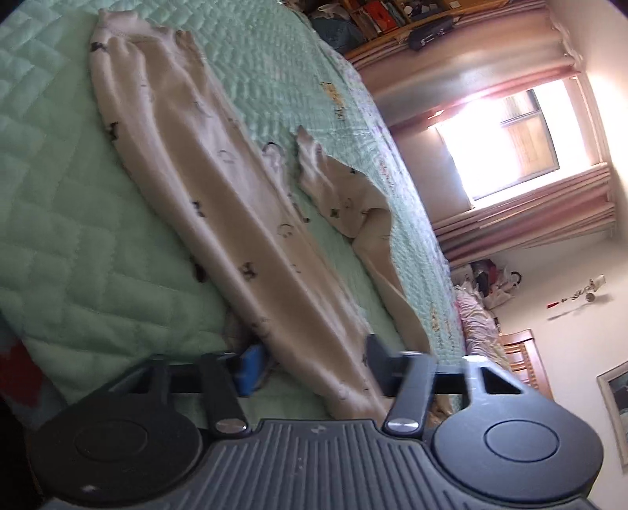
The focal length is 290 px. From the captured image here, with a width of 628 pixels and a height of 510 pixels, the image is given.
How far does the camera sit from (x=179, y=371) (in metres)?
0.082

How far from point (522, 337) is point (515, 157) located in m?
1.718

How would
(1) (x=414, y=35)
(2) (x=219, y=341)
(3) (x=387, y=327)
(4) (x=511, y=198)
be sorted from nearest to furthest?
(2) (x=219, y=341) → (3) (x=387, y=327) → (1) (x=414, y=35) → (4) (x=511, y=198)

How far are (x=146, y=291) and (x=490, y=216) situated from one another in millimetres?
2775

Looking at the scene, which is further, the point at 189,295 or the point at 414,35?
the point at 414,35

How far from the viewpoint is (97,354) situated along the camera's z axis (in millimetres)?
74

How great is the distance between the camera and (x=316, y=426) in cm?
6.3

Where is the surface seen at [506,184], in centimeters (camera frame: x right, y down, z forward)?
(180.1, -82.7, 230.2)

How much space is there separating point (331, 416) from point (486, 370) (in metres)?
0.114

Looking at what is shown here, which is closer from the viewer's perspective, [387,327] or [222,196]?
[222,196]

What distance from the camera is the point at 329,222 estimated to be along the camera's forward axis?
285mm

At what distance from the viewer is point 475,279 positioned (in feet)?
7.713

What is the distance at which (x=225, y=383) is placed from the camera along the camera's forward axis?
0.077 m

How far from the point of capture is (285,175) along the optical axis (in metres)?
0.236

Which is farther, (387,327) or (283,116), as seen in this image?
(387,327)

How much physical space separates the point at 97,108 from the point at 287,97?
25.8 centimetres

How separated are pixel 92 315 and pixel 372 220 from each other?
0.849 ft

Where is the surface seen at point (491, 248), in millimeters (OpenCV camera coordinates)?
(1596, -206, 2350)

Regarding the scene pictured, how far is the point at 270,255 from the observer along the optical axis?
0.140m

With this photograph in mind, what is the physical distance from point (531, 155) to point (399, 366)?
318.7 cm

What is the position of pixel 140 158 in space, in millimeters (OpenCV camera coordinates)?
(-76, -48, 103)

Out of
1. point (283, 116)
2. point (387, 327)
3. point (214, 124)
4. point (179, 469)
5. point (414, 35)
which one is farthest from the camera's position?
point (414, 35)

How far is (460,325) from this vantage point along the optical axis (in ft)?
5.058
